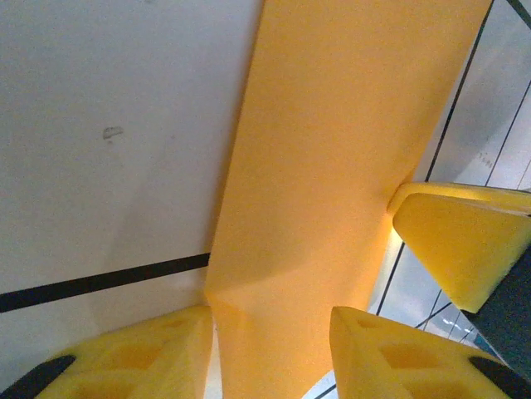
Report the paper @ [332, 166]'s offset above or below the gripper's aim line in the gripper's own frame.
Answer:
1.4 inches up
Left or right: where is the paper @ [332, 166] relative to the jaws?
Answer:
Right
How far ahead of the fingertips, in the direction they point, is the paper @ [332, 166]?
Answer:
~1.1 inches
